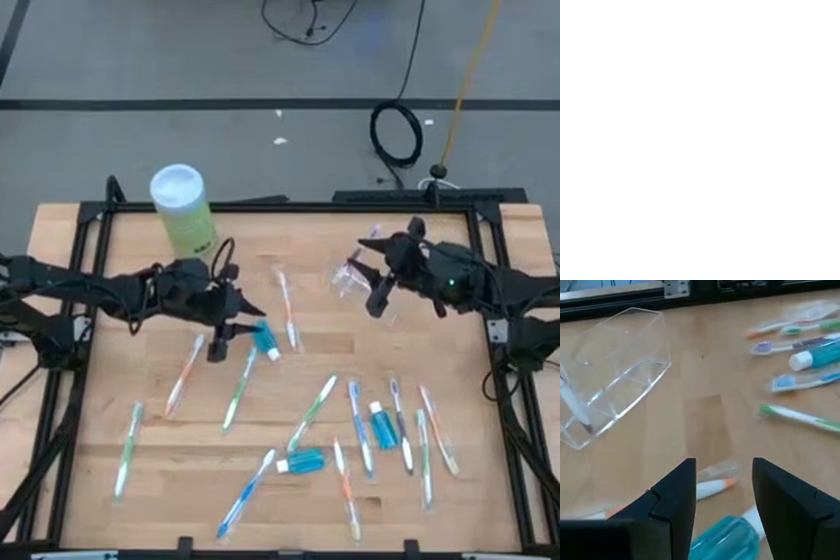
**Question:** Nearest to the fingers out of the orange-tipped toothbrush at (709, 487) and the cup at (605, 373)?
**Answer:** the orange-tipped toothbrush

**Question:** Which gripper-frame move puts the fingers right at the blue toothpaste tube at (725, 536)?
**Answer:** right: 0.9 cm, down: 8.7 cm and forward: 4.9 cm

